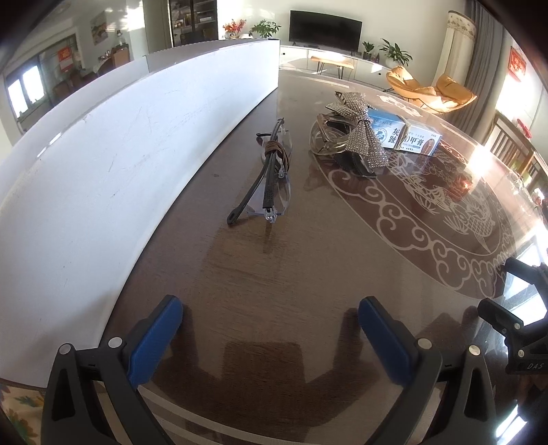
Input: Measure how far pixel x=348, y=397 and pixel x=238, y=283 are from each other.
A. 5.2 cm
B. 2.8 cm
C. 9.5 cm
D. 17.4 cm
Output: C
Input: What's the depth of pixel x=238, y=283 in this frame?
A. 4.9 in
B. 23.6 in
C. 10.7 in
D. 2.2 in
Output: A
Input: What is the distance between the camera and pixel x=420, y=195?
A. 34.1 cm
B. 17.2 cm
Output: B
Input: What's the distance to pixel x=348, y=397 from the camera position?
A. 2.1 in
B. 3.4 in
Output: B
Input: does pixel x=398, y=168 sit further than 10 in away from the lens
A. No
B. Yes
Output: A
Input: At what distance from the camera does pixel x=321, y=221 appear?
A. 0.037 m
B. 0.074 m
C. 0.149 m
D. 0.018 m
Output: C
